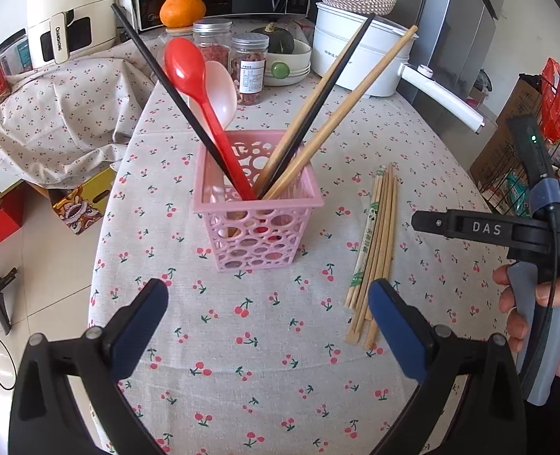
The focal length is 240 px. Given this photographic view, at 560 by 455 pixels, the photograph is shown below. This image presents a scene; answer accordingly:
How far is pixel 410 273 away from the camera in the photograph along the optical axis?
0.761 ft

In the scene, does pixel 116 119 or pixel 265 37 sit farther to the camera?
pixel 116 119

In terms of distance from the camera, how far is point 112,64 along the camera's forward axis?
1.045 ft

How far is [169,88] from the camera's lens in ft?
0.40

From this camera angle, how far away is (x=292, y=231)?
16.8 centimetres

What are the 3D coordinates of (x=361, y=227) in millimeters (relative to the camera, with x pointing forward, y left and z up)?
(258, -91, -1)

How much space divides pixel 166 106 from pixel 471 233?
43.9 cm

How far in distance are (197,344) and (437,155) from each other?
0.48 m

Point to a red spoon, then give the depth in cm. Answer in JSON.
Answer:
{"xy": [187, 69], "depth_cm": 11.6}

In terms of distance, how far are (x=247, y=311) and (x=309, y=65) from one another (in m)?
0.45

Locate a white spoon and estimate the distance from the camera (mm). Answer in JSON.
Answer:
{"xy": [218, 89], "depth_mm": 140}

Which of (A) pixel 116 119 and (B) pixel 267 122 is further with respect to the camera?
(A) pixel 116 119

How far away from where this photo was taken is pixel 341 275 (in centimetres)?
22.4

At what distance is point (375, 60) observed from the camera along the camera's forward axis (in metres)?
0.35

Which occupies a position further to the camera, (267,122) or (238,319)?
(267,122)

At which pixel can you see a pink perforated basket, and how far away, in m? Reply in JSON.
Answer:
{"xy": [253, 234], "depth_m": 0.165}

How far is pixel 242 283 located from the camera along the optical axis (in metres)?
0.21

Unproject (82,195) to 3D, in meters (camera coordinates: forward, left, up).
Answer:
(0.447, 0.497, 0.074)

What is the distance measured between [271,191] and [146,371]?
178 millimetres

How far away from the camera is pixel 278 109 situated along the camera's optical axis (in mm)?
364
